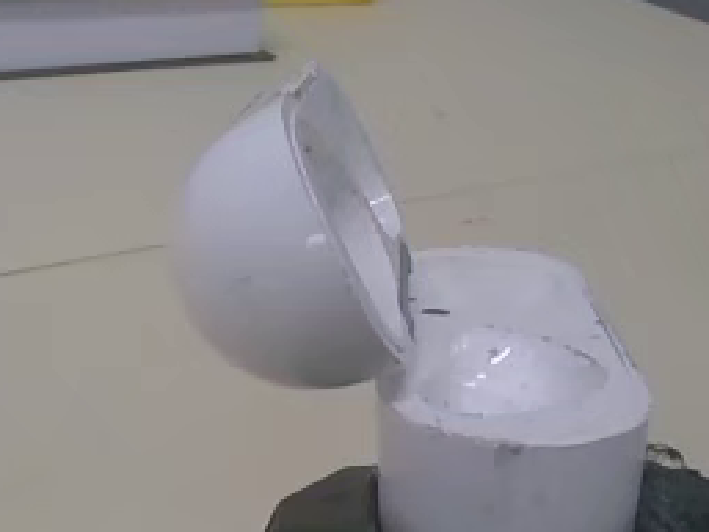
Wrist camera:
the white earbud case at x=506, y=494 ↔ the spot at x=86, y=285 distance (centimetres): 24.8
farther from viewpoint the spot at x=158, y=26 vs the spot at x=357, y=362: spot at x=158, y=26
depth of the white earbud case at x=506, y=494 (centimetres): 7.2
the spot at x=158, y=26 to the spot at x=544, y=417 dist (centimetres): 43.1
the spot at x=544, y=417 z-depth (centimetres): 7.5
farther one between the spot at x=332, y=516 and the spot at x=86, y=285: spot at x=86, y=285
